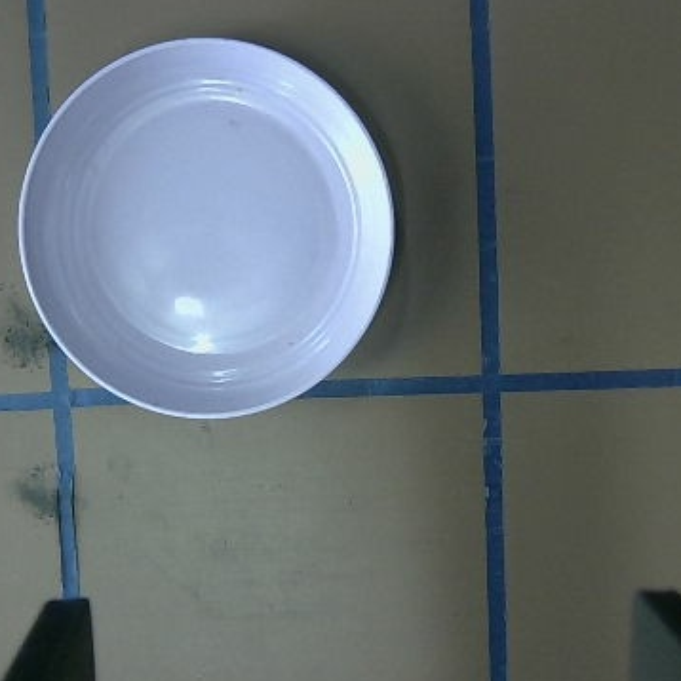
Question: Looking at the lavender plate, how wide is it?
Answer: 199 mm

Question: So how far away from us is the lavender plate in this picture?
Answer: 482 mm

